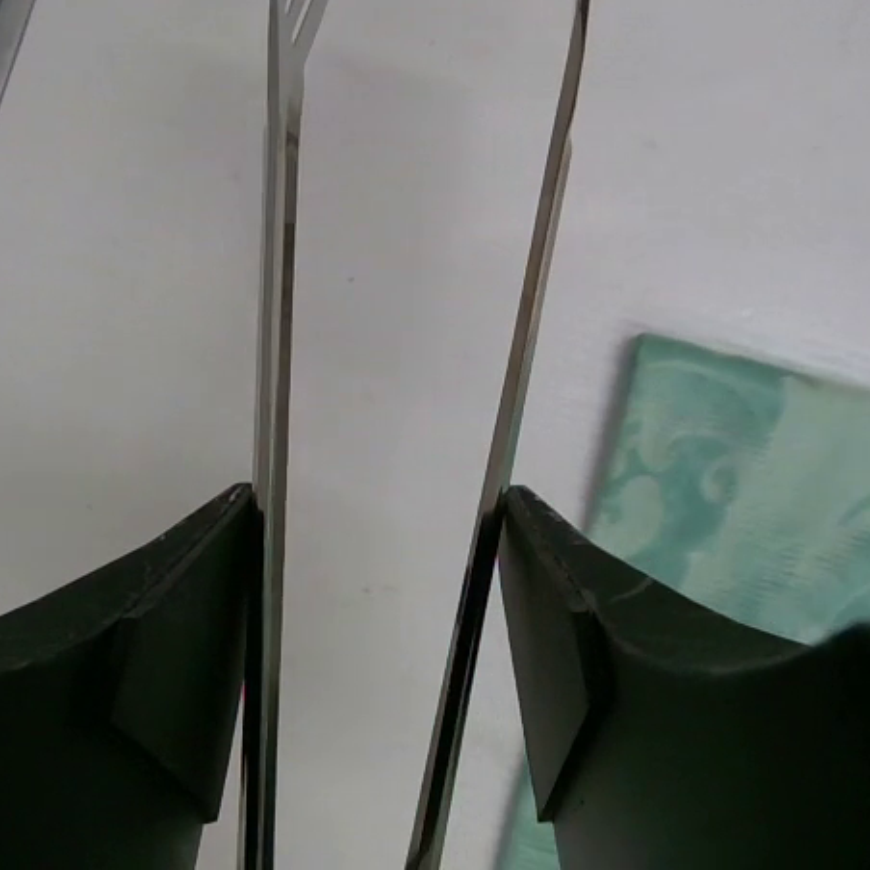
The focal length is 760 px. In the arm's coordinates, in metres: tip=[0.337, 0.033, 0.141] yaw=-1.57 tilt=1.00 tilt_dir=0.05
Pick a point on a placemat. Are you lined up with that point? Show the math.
Placemat: at (786, 486)
Going straight down, the gripper lands at: (416, 501)
Offset right in the image ≈ 0.129 m
Offset up in the image ≈ 0.005 m
Image right, in the arm's axes = (cos(yaw), sin(yaw)) = (cos(-1.57), sin(-1.57)) = (0.001, -1.000)
Image up, in the arm's axes = (-sin(yaw), cos(yaw)) = (1.000, 0.001)
Move = offset right · image right + offset up · image up = 0.129 · (0.001, -1.000) + 0.005 · (1.000, 0.001) = (0.005, -0.129) m
New position = tip + move = (0.337, 0.033) + (0.005, -0.129) = (0.342, -0.096) m
Distance to move = √(0.005² + (-0.129)²) = 0.129 m
Lined up (within 0.02 m)? 0.129 ≥ 0.02, so no
